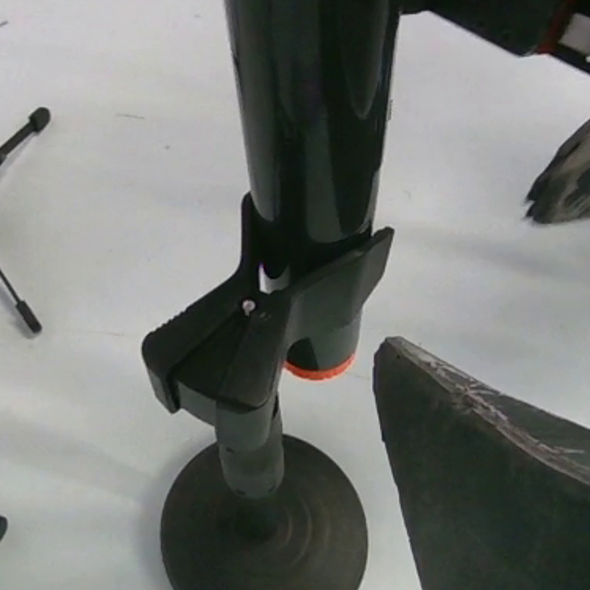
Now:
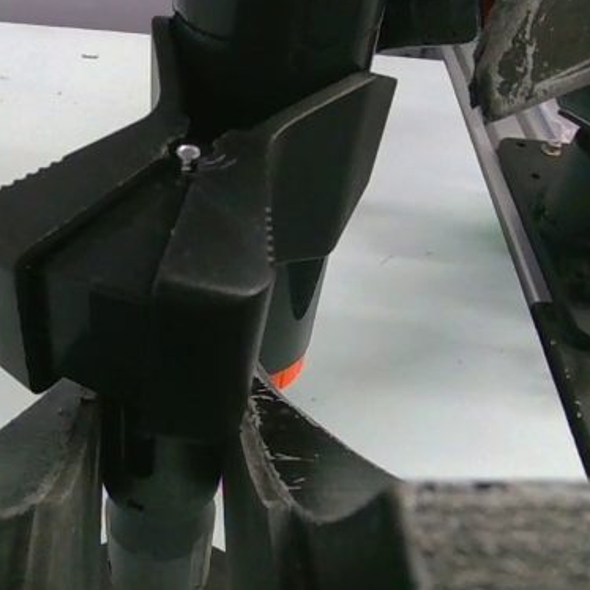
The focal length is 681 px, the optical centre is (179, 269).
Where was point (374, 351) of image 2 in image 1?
[484, 308]
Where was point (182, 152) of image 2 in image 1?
[245, 306]
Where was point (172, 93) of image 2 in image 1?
[247, 256]
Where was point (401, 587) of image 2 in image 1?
on the gripper
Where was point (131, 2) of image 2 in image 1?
out of view
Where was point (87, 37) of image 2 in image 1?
out of view
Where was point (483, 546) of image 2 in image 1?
on the gripper
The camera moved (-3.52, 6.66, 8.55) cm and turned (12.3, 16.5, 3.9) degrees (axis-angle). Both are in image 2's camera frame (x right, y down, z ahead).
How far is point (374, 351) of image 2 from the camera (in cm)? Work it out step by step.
Match in image 1: (484, 308)
Lens distortion: small
Corrected for the turn = (484, 308) rotated by (-12.3, -16.5, -3.9) degrees = (282, 437)
Parallax in x = 282 − 374 = -92 px
Pixels from centre = 282 − 179 = 103 px
Depth = (focal length × move right − pixels from centre × move ahead) ÷ parallax = (681 × (-3.52) − 103 × 8.55) ÷ (-92) = (-2397.12 − 880.65) ÷ (-92) = -3277.77 ÷ (-92) = 35.6 cm
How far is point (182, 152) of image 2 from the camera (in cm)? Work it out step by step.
Match in image 1: (245, 306)
Lens distortion: small
Corrected for the turn = (245, 306) rotated by (-12.3, -16.5, -3.9) degrees = (53, 461)
Parallax in y = 461 − 152 = 309 px
Pixels from centre = 461 − 269 = 192 px
Depth = (focal length × move down − pixels from centre × move ahead) ÷ parallax = (681 × 6.66 − 192 × 8.55) ÷ 309 = (4535.46 − 1641.6) ÷ 309 = 2893.86 ÷ 309 = 9.4 cm
